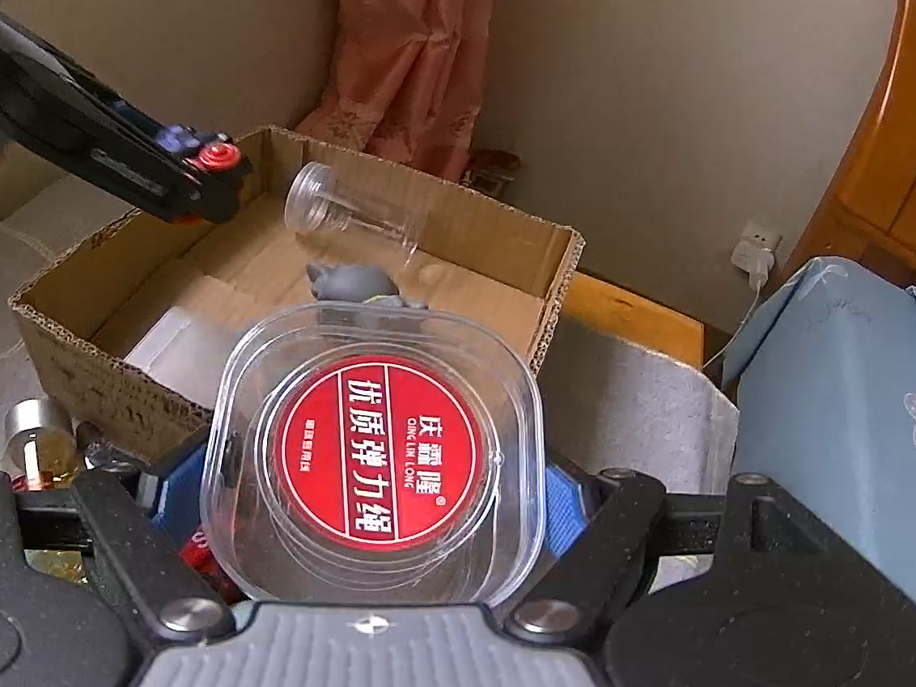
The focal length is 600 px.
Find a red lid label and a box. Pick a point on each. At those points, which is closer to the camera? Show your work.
Red lid label: at (380, 452), depth ~ 11.0 cm
Box: at (488, 262), depth ~ 42.9 cm
Compare the depths: 11.0 < 42.9
Answer: red lid label
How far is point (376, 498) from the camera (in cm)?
10.5
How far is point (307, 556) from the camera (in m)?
0.101
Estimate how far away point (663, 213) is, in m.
1.123
